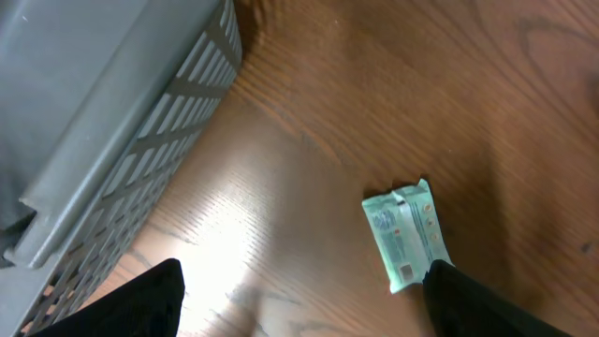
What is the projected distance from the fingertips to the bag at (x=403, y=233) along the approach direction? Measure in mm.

roughly 227 millimetres

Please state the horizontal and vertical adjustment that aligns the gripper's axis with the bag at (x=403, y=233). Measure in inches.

4.9 inches right; 6.4 inches down

